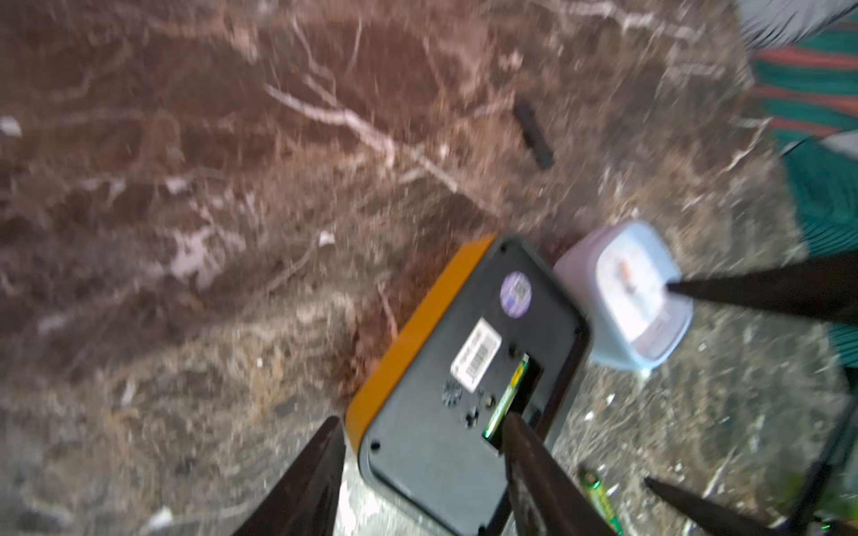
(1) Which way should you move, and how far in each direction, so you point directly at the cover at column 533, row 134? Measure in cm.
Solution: Right 9.3 centimetres, up 6.3 centimetres
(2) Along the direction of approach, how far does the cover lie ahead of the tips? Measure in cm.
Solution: About 20.2 centimetres
